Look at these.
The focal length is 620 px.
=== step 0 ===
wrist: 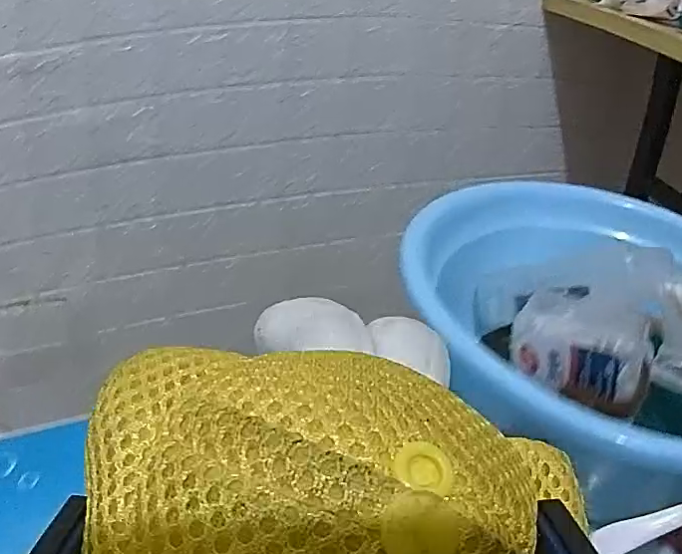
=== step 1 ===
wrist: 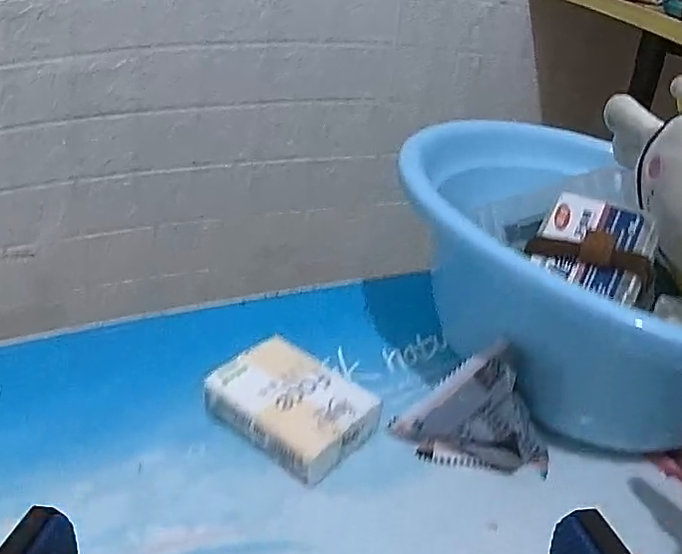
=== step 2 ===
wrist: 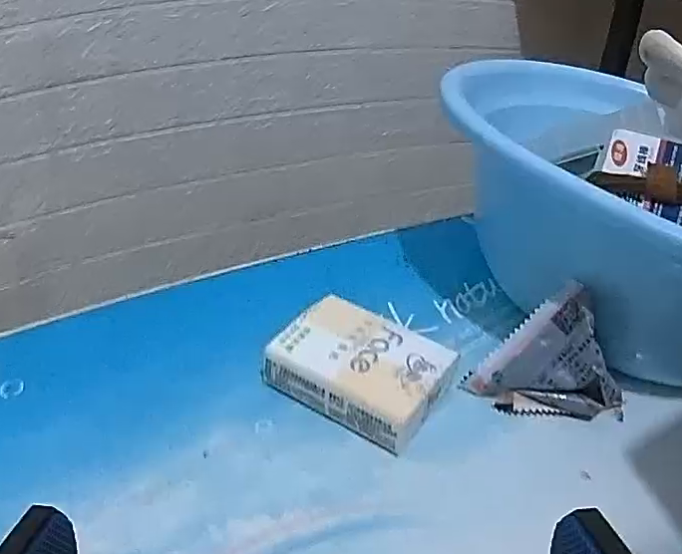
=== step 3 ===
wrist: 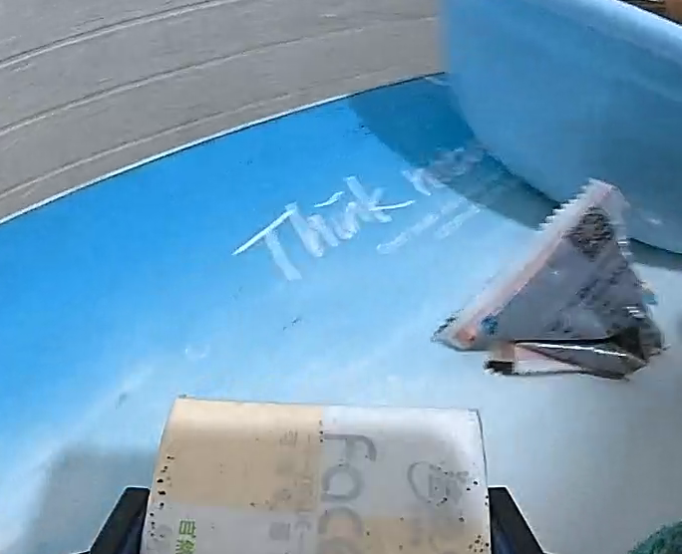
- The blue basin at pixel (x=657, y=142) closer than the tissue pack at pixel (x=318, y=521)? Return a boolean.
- false
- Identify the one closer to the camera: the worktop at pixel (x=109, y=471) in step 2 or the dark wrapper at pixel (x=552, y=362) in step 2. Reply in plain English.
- The worktop at pixel (x=109, y=471) in step 2 and the dark wrapper at pixel (x=552, y=362) in step 2 differ in depth, and the closer of them is the worktop.
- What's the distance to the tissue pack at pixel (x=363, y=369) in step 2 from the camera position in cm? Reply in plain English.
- The z-distance from the camera to the tissue pack at pixel (x=363, y=369) in step 2 is 22.5 cm.
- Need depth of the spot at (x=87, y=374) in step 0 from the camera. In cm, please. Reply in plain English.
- The camera depth at the spot at (x=87, y=374) in step 0 is 80.0 cm.
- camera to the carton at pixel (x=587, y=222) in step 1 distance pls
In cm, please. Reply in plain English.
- The distance between the lens and the carton at pixel (x=587, y=222) in step 1 is 26.1 cm.
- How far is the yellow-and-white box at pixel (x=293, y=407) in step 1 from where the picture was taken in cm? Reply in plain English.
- From where the picture was taken, the yellow-and-white box at pixel (x=293, y=407) in step 1 is about 24.3 cm away.
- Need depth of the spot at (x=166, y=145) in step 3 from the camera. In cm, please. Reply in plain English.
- The spot at (x=166, y=145) in step 3 lies at roughly 71.6 cm from the camera.
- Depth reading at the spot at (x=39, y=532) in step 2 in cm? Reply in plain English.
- Relative to the camera, the spot at (x=39, y=532) in step 2 sits at a depth of 9.0 cm.
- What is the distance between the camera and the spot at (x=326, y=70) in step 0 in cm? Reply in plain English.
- The spot at (x=326, y=70) in step 0 lies at roughly 70.5 cm from the camera.
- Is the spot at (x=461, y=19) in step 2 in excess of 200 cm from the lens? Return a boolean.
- false
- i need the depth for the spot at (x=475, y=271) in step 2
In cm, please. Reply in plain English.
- The camera is separated from the spot at (x=475, y=271) in step 2 by 33.0 cm.
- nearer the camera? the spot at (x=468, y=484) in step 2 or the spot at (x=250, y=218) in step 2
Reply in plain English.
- The spot at (x=468, y=484) in step 2 and the spot at (x=250, y=218) in step 2 differ in depth, and the closer of them is the spot at (x=468, y=484) in step 2.
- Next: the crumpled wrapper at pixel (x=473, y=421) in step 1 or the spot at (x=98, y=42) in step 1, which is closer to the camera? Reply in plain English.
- Weighing the crumpled wrapper at pixel (x=473, y=421) in step 1 against the spot at (x=98, y=42) in step 1 for camera distance, the nearer is the crumpled wrapper at pixel (x=473, y=421) in step 1.
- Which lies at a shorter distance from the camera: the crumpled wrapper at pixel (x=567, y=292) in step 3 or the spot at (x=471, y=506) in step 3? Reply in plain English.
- Checking the crumpled wrapper at pixel (x=567, y=292) in step 3 against the spot at (x=471, y=506) in step 3, the one with less depth is the spot at (x=471, y=506) in step 3.
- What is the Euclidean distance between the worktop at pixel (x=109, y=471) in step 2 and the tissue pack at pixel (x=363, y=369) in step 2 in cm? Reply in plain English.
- The worktop at pixel (x=109, y=471) in step 2 and the tissue pack at pixel (x=363, y=369) in step 2 are 10.1 cm apart.
